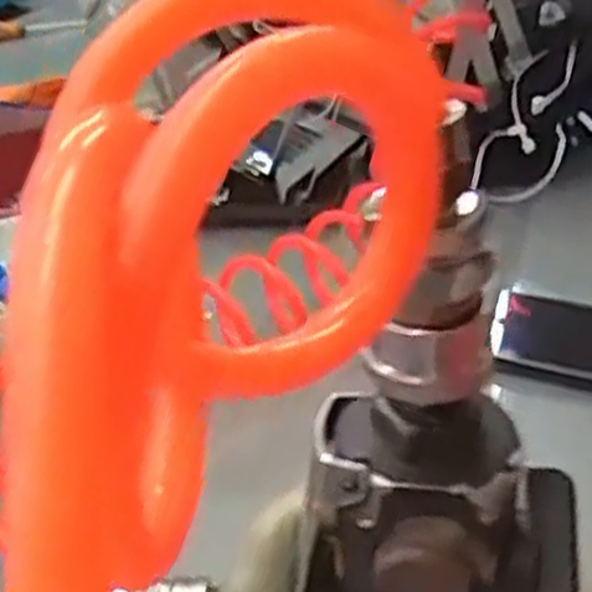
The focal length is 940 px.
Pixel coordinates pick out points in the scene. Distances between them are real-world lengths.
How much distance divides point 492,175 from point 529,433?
10.21 inches

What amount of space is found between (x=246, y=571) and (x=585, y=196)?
64.4 centimetres

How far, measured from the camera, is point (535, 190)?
790mm

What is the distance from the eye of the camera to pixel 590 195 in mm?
794

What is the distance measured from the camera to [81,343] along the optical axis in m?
0.079

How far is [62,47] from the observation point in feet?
5.044

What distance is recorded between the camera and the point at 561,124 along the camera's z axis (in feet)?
2.678

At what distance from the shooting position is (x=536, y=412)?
60.9 cm

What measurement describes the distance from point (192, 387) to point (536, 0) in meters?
0.763

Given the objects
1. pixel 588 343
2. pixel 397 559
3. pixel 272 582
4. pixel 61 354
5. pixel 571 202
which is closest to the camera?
pixel 61 354

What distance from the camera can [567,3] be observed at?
2.622 feet

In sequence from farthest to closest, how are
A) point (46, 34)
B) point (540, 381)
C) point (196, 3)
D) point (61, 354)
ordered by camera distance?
1. point (46, 34)
2. point (540, 381)
3. point (196, 3)
4. point (61, 354)

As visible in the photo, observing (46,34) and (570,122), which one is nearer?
(570,122)

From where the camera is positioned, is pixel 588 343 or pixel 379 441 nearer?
pixel 379 441

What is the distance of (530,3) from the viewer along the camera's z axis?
0.818 metres

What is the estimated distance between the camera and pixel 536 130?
0.782m

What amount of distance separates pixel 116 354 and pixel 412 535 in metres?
0.116

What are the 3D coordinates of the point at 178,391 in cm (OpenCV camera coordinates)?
(-1.7, 1.4, 13.7)

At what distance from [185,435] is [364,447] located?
0.183ft

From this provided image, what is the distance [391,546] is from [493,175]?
0.649 meters

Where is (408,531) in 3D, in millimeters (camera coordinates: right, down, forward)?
(21, 44, 182)

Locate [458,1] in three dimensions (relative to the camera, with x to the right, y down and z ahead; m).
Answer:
(0.134, -0.242, 0.775)

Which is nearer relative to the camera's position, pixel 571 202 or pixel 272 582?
pixel 272 582
